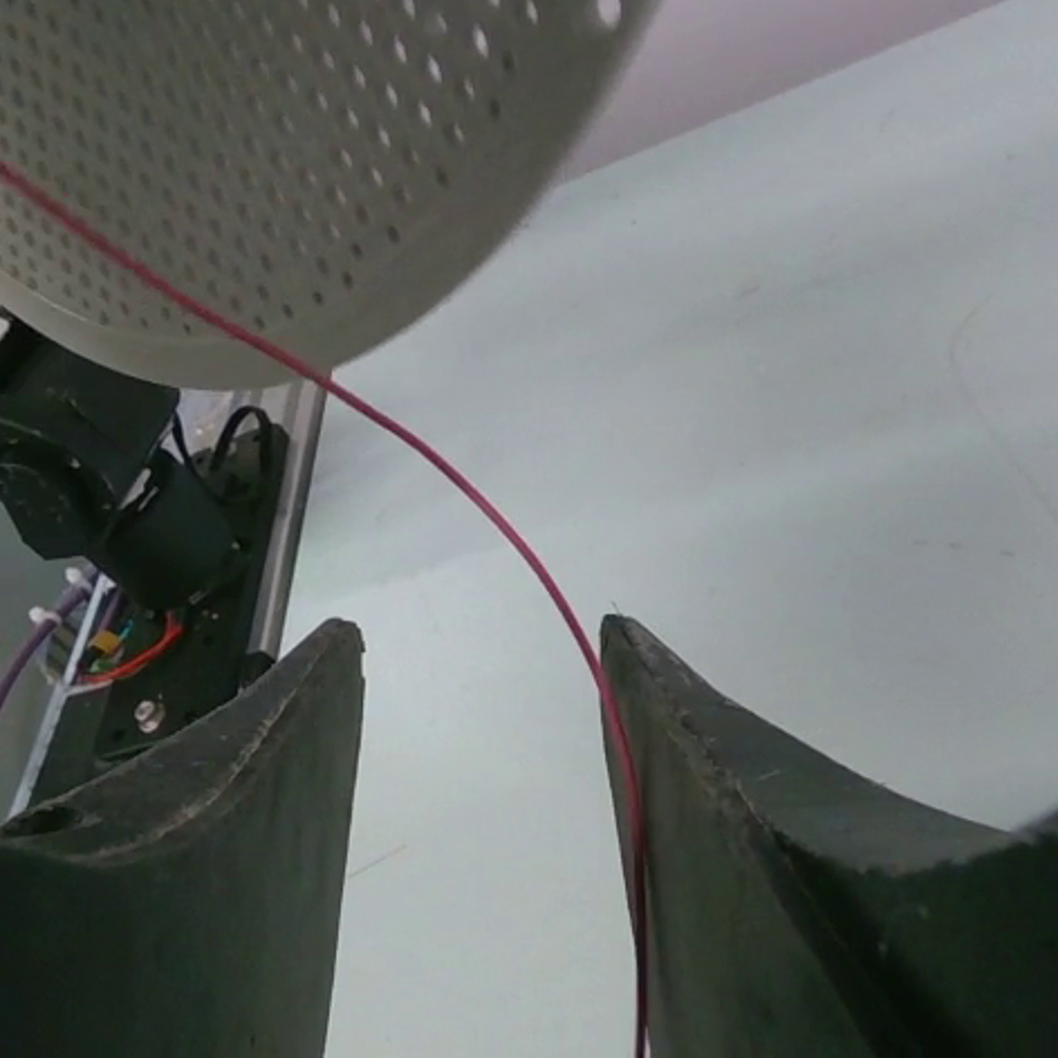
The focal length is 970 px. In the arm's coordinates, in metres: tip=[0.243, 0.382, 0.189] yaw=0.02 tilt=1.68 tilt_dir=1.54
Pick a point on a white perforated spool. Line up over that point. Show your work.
White perforated spool: pixel (299, 137)
Where the gripper would land: (738, 1012)
Error right in the image ≈ 0.008 m (measured parallel to the ground, though from here the point appears left of the landing spot)
Error up in the image ≈ 0.017 m
Image right, in the arm's axes = (cos(yaw), sin(yaw)) = (cos(0.02), sin(0.02)) = (1.000, 0.020)
Image up, in the arm's axes = (-sin(yaw), cos(yaw)) = (-0.020, 1.000)
Move = error right × image right + error up × image up = 0.008 × (1.000, 0.020) + 0.017 × (-0.020, 1.000) = (0.008, 0.017) m
Goal = tip + move = (0.243, 0.382) + (0.008, 0.017) = (0.251, 0.399) m
Length of the move = √(0.008² + 0.017²) = 0.019 m
Lined up to begin with (within 0.02 m)? 0.019 < 0.02, so yes
